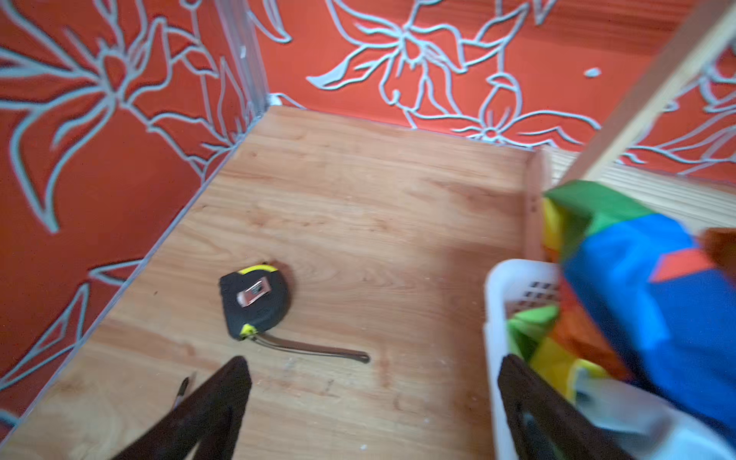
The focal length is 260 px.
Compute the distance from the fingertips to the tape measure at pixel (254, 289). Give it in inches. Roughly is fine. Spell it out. nine inches
